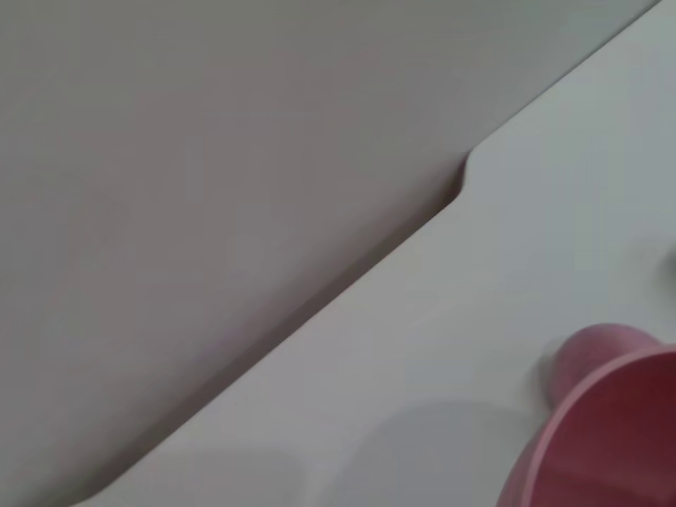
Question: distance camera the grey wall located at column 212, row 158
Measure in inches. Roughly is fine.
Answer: 11 in

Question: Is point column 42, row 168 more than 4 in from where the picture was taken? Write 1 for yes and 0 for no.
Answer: 1

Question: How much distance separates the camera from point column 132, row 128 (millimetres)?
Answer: 246 mm

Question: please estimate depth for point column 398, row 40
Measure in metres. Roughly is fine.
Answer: 0.35 m

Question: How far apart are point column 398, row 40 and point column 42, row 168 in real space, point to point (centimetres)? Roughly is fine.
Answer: 20 cm

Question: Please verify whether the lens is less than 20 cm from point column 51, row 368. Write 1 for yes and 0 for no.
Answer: 0

